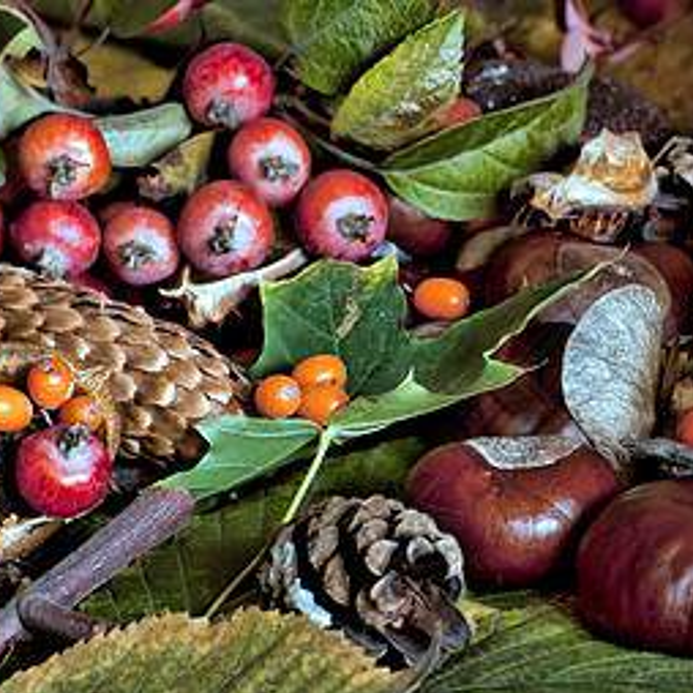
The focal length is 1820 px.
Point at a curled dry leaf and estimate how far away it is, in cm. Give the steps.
Pixel: (615, 369)
Edges: (615, 470), (623, 287)
Span in the image = sqrt((623 - 615)^2 + (470 - 287)^2) = 183 px
Actual span ≈ 2.8 cm
Depth = focal length * actual span / span in the image = 1820 * 2.8 / 183 = 27.8 cm
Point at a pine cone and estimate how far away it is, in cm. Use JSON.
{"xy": [94, 339], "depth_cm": 27.2}
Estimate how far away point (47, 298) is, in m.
0.28
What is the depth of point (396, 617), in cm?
24.2
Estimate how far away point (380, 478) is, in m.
0.28
